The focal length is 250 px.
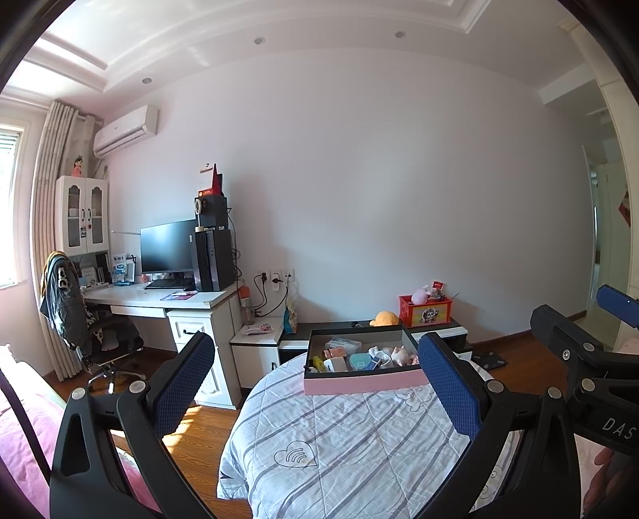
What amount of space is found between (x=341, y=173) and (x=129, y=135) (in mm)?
1937

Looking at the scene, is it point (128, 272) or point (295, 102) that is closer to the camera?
point (295, 102)

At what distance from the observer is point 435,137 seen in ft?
5.015

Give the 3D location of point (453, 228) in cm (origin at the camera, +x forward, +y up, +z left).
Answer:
(159.6, 25.8, -102.9)

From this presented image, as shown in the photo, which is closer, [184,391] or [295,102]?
[184,391]

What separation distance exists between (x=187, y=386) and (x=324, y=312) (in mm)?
1670

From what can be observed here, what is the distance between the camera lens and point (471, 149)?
1.514 m

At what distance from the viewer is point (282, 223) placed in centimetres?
166.4

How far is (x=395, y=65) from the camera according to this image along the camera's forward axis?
1461 millimetres

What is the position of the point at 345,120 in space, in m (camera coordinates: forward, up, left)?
(1.560, 1.034, -0.223)

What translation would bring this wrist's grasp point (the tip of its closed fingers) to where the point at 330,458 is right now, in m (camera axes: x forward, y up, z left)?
(0.168, -0.274, -0.026)

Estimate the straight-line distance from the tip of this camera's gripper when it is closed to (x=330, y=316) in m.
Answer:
1.629

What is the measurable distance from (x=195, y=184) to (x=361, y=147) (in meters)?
1.265

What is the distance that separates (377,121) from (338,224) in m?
0.836

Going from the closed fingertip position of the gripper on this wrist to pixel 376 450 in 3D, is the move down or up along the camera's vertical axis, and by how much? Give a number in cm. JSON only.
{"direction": "down", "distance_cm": 27.0}

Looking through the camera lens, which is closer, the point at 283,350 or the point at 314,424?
the point at 314,424

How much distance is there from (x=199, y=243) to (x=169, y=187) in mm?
777

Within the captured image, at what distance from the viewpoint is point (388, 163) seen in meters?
1.580

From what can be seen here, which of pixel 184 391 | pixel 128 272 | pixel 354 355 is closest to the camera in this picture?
pixel 184 391

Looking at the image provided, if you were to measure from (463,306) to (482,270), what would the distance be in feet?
1.056

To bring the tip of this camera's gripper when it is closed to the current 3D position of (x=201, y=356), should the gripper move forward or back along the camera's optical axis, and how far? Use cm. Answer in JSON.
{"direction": "back", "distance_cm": 3.8}

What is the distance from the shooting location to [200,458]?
858 millimetres

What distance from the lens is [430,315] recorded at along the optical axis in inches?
57.82

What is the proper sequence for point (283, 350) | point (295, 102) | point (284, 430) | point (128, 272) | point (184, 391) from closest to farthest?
point (184, 391), point (284, 430), point (283, 350), point (295, 102), point (128, 272)

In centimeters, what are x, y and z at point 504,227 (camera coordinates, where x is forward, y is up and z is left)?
(156.1, 29.4, -156.0)

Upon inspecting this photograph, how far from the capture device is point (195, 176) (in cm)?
166.5

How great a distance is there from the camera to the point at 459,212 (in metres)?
1.581
